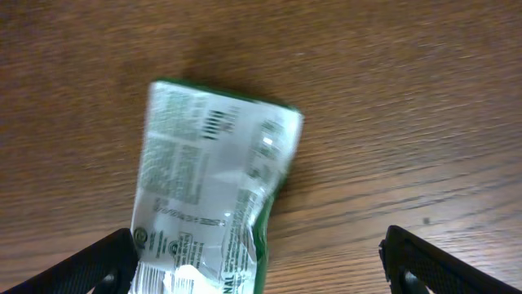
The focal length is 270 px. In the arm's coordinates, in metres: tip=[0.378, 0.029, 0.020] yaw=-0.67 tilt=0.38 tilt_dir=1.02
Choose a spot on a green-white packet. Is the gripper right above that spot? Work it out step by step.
Green-white packet: pixel (222, 139)
Where the gripper would land: (259, 241)
Offset right in the picture ~ -0.013 m
Offset up in the picture ~ 0.037 m
Picture right, in the arm's axes = (cos(yaw), sin(yaw)) = (cos(-0.67), sin(-0.67)) = (0.784, -0.621)
Picture up, in the arm's axes = (-sin(yaw), cos(yaw)) = (0.621, 0.784)
Move = offset right * picture right + offset up * picture up = -0.013 * (0.784, -0.621) + 0.037 * (0.621, 0.784) = (0.013, 0.037) m
Goal = tip + move = (0.378, 0.029) + (0.013, 0.037) = (0.391, 0.066) m
Distance to move = sqrt(0.013**2 + 0.037**2) = 0.039 m
Lined up (within 0.02 m)? 0.039 >= 0.02, so no
